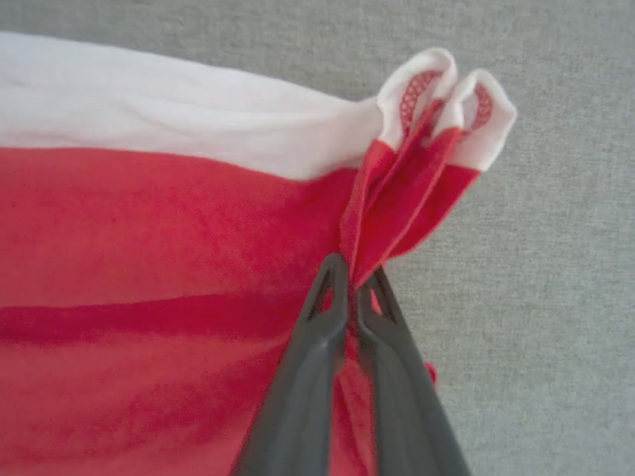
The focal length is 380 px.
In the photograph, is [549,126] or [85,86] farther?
[549,126]

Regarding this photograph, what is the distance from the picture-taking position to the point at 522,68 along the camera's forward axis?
129 mm

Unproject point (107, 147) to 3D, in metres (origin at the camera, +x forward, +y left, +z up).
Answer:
(0.117, 0.064, 0.028)

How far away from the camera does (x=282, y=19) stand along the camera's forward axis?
0.401ft

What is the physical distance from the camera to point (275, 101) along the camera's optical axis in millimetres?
116

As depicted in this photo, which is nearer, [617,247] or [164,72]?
[164,72]

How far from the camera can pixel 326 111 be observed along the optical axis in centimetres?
11.6

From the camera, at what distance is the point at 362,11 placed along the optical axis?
124 millimetres

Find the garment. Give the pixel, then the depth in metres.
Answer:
[78, 262], 0.121 metres

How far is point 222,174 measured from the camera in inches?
4.80

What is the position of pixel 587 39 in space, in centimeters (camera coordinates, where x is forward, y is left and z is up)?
(13.0, -9.9, 7.3)

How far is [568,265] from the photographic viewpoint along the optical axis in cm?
13.9

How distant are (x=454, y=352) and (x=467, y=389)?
0.02m

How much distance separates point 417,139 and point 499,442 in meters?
0.13

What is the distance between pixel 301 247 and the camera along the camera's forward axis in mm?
124

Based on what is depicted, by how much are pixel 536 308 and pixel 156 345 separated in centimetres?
13.7

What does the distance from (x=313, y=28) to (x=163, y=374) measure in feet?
0.41
